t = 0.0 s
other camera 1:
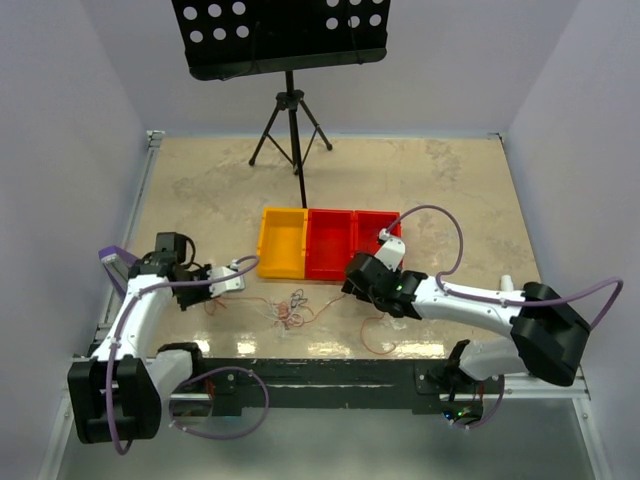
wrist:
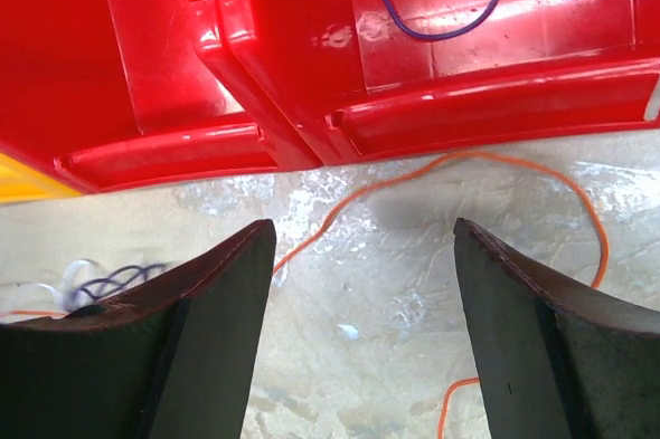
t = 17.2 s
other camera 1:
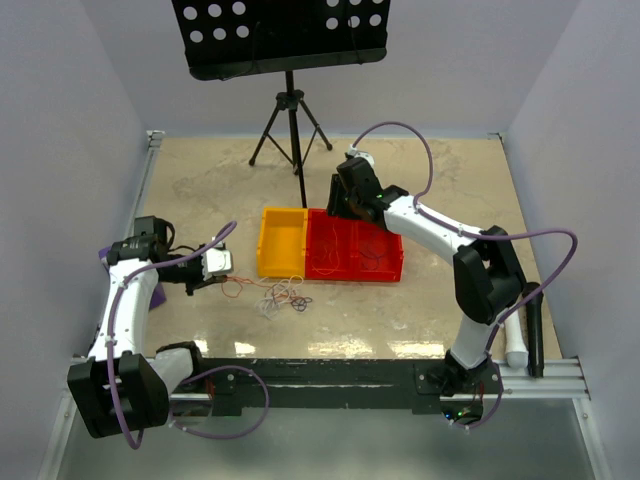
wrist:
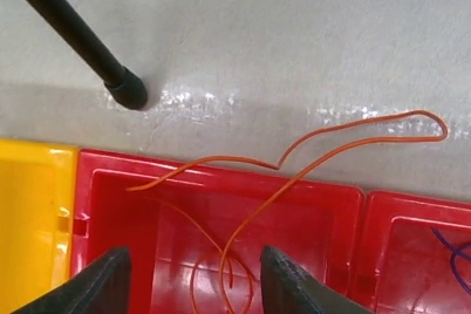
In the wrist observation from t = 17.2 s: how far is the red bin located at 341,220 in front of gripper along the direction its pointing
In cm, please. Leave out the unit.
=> 2.1
